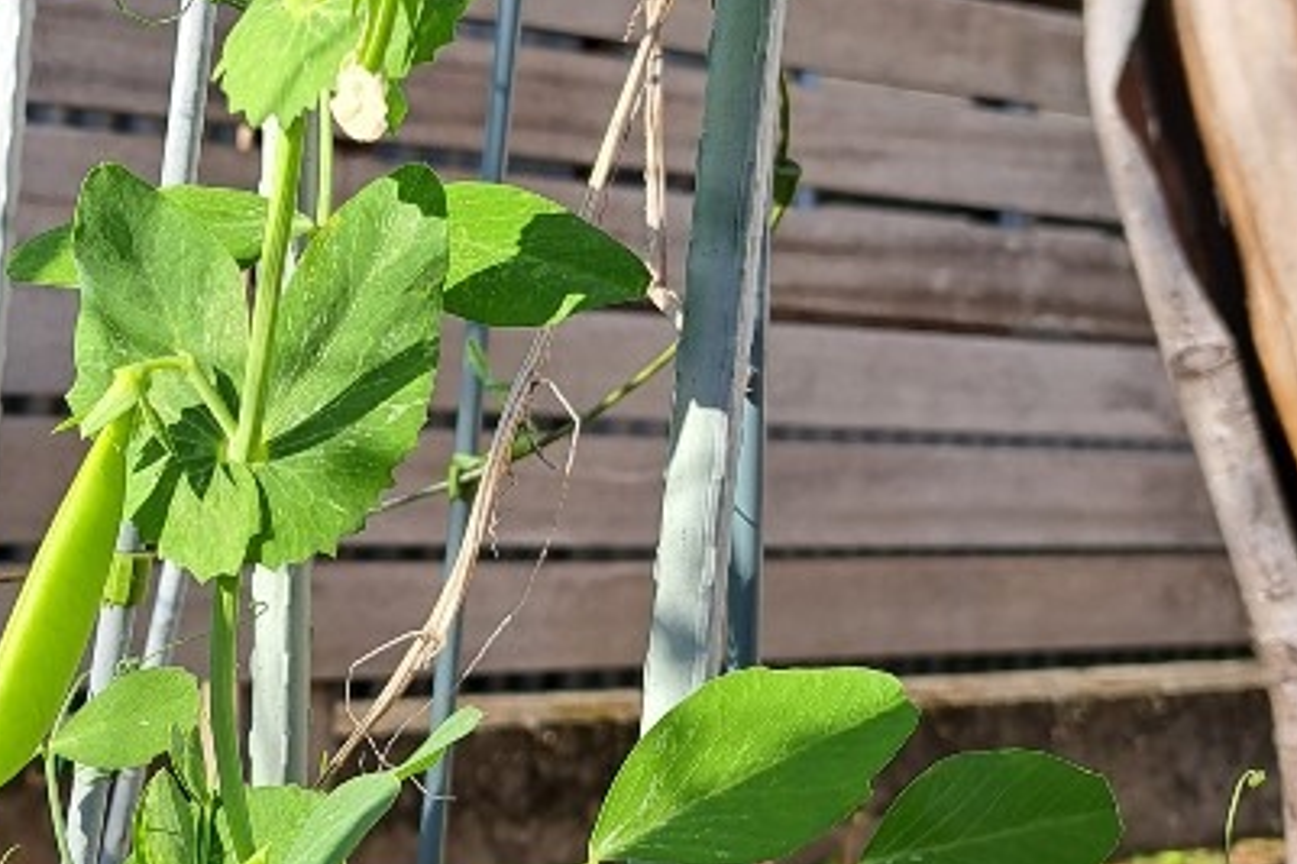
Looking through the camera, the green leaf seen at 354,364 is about 66 cm away.
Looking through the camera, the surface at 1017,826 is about 70 cm away.
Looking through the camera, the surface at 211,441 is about 68 cm away.
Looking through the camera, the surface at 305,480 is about 67 cm away.
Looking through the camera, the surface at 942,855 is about 70 cm away.
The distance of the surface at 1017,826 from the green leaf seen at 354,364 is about 16 cm.
